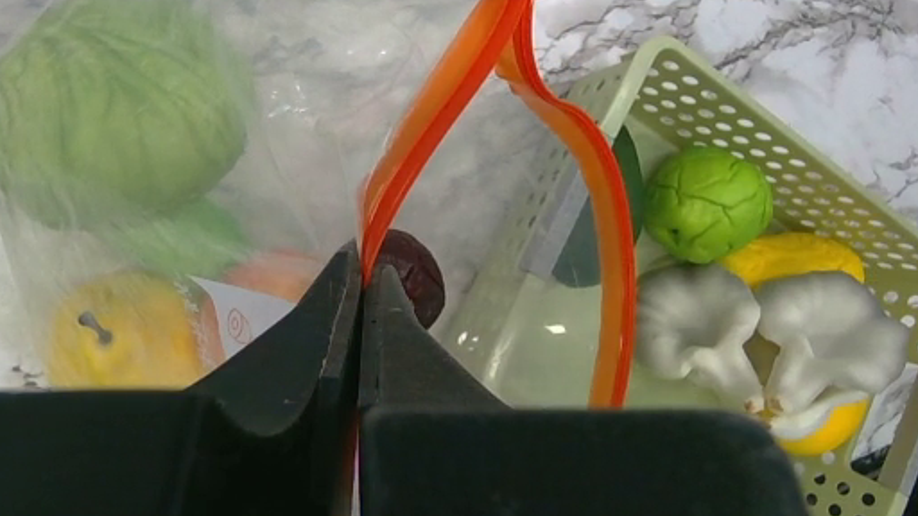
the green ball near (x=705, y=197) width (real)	6.9 cm
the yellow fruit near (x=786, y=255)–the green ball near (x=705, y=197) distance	8.8 cm
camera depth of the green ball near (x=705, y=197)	39.6 cm
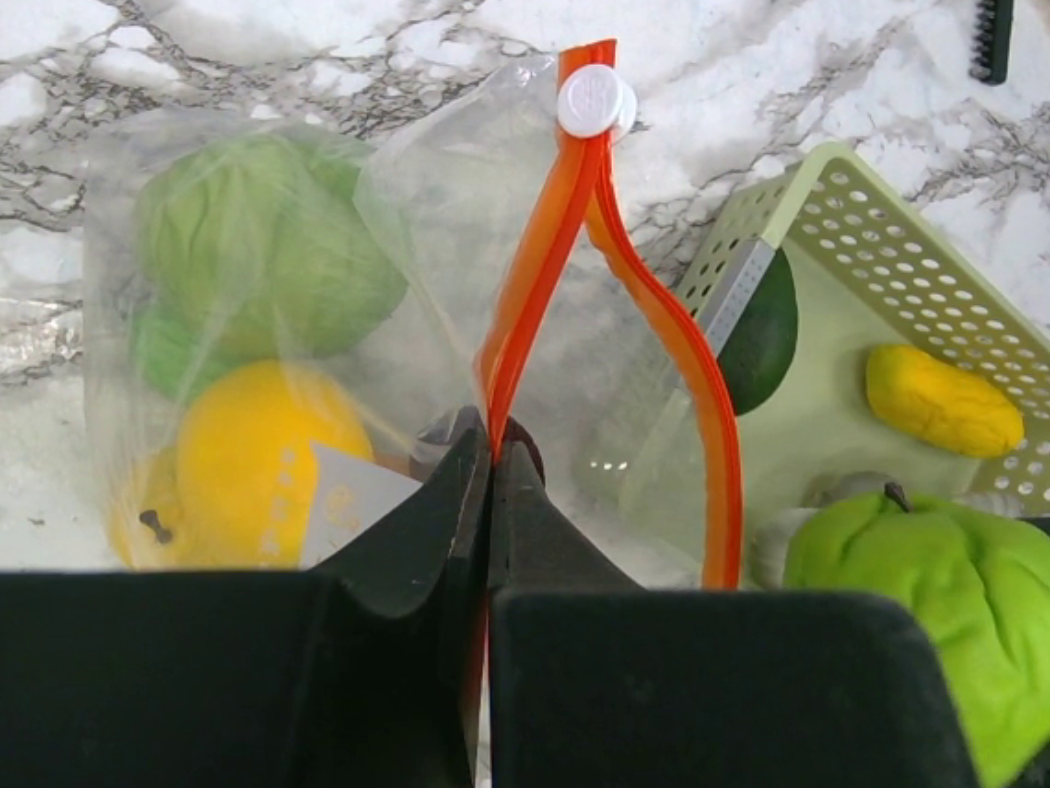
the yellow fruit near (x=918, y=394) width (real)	4.6 cm
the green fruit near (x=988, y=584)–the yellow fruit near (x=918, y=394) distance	29.4 cm
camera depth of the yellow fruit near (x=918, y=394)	41.7 cm
